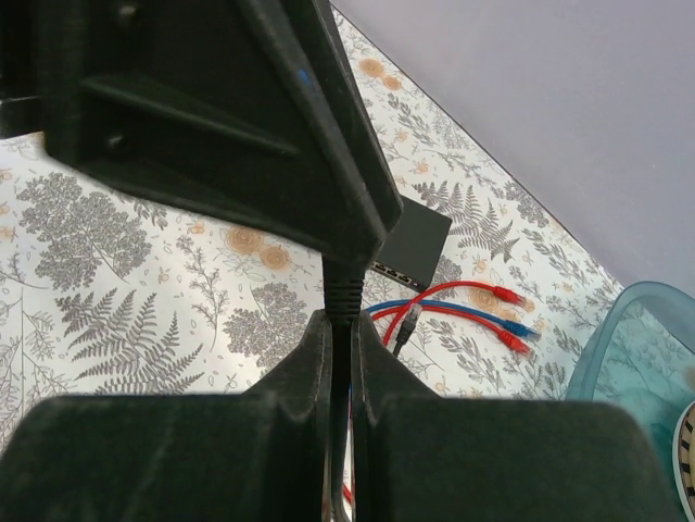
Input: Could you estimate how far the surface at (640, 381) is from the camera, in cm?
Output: approximately 50.6 cm
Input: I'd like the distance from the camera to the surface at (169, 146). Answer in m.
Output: approximately 0.113 m
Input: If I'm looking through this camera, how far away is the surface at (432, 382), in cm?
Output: approximately 45.0 cm
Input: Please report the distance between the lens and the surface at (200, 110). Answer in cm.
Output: approximately 10.4 cm
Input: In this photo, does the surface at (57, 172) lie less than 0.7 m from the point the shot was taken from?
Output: yes
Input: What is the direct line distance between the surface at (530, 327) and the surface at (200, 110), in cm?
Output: approximately 48.8 cm
